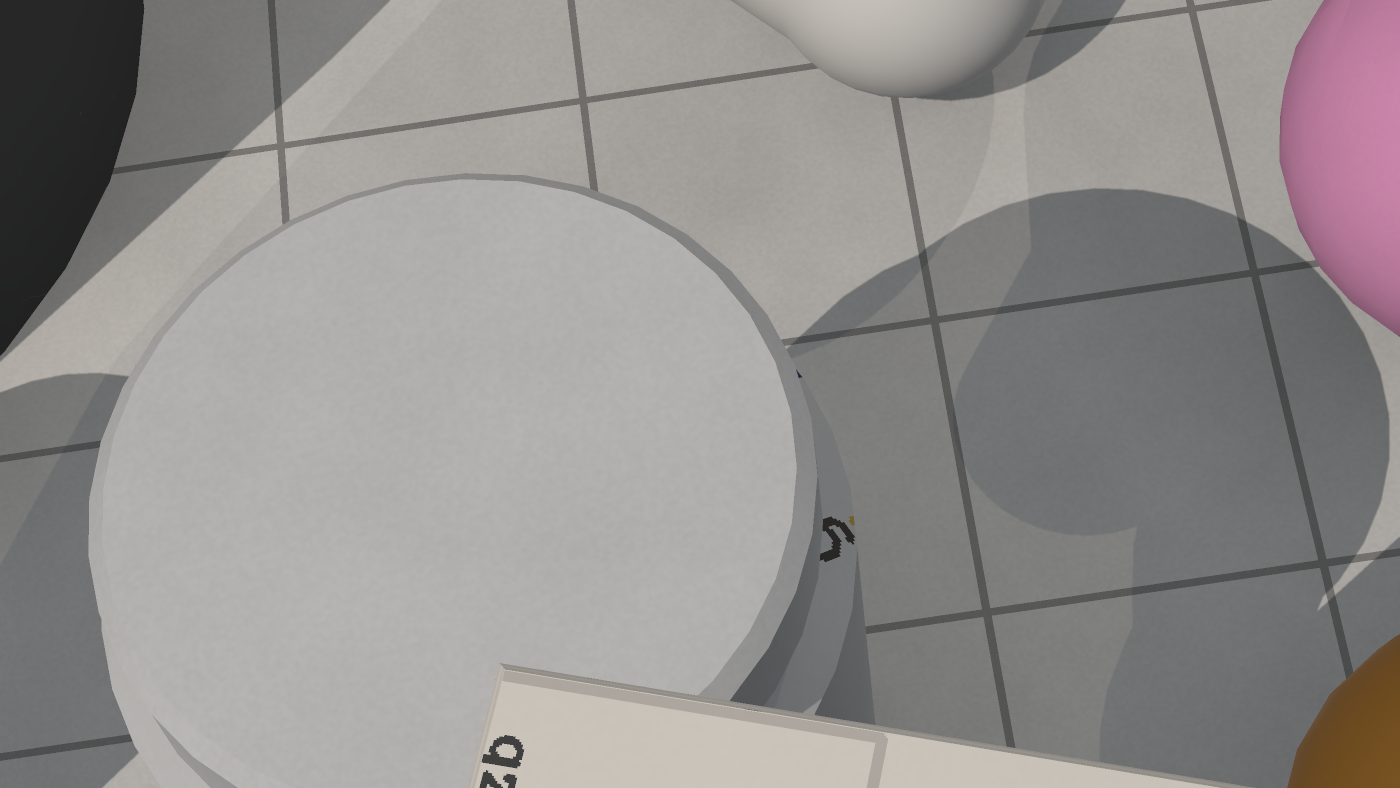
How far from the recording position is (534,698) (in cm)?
25.9

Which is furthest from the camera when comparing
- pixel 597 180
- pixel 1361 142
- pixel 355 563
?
pixel 597 180

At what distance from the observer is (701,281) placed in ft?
1.083

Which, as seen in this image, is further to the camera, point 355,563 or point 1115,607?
point 1115,607

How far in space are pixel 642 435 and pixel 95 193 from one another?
20.3cm

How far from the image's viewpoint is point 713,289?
1.081 feet

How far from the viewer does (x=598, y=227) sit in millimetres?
334

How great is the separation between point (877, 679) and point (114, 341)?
0.438ft

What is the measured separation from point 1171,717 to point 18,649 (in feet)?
0.561

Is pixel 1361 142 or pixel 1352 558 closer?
pixel 1361 142

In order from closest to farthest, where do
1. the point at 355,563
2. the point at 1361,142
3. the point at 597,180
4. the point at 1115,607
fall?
the point at 355,563 < the point at 1361,142 < the point at 1115,607 < the point at 597,180

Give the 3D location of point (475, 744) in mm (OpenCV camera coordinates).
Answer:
(-22, 35, 308)

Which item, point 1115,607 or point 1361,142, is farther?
point 1115,607

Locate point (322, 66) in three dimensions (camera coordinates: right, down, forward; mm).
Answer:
(-62, -54, 511)

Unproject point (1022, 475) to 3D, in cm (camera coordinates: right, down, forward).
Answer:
(4.8, 1.2, 46.5)

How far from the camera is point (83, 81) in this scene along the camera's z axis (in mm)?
486

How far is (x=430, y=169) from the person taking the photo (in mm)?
500

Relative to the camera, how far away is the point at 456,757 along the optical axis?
308mm

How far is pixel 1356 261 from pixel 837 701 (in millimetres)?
135

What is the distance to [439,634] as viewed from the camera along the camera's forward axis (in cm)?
31.4

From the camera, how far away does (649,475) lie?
320 mm

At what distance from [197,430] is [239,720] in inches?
1.32

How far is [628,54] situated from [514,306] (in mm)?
182
